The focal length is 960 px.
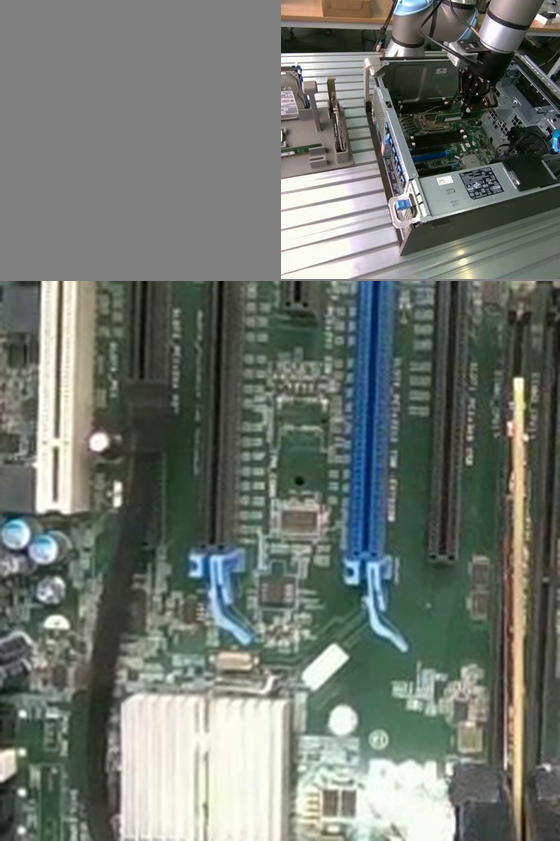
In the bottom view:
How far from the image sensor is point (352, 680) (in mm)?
266

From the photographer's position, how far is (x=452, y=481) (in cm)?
25.2

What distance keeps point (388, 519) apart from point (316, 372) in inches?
1.76

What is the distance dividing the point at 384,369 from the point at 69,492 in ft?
0.289

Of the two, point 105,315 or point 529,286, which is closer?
point 529,286

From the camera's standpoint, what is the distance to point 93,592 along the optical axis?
0.278 metres

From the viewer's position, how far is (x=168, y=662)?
276mm

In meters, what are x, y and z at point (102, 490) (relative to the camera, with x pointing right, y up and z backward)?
(-0.047, 0.019, -0.273)

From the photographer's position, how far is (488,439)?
0.252 m

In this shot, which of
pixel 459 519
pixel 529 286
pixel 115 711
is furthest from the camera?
pixel 115 711

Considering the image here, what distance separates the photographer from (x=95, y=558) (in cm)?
27.6

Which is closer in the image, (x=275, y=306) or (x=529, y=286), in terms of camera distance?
(x=529, y=286)

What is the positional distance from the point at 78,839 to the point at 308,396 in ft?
0.460

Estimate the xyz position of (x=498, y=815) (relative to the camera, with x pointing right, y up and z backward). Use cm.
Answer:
(3.1, -3.6, -13.3)

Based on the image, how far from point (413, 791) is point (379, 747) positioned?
15 mm

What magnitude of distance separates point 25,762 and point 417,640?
0.379 ft

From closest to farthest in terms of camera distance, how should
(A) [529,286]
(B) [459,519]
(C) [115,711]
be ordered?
1. (A) [529,286]
2. (B) [459,519]
3. (C) [115,711]

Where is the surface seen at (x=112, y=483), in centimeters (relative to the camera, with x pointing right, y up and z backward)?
(-4.4, 2.1, -27.2)

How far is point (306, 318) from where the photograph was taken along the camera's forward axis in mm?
258

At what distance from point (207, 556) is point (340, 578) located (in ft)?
0.119

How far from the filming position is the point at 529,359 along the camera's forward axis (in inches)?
9.69

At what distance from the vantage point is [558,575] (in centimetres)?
25.0

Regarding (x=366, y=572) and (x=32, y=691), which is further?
(x=32, y=691)
